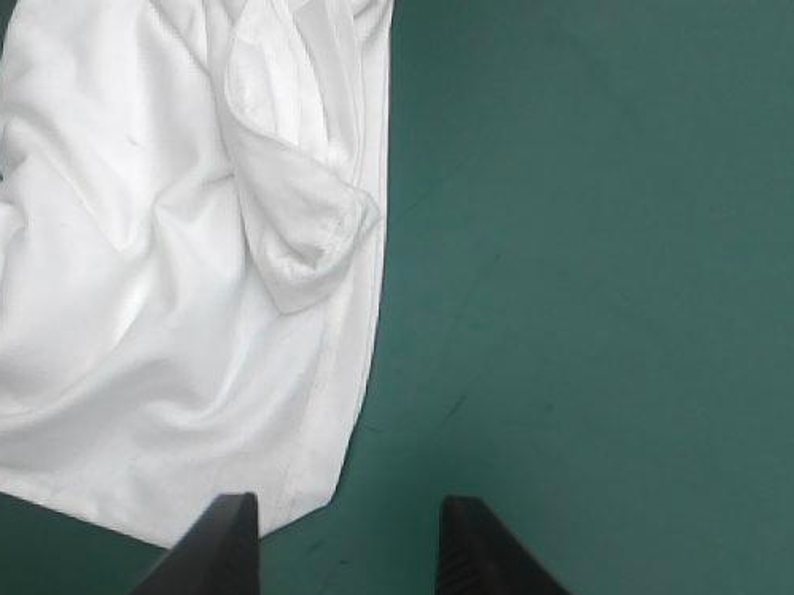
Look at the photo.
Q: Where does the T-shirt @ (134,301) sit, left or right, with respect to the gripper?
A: Left.
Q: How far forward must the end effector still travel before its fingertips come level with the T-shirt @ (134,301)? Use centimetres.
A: 22.9 cm.
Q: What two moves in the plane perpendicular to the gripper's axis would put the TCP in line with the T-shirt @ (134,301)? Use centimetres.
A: 9.2 cm left / 3.2 cm down.
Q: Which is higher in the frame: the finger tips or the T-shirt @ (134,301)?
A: The T-shirt @ (134,301).
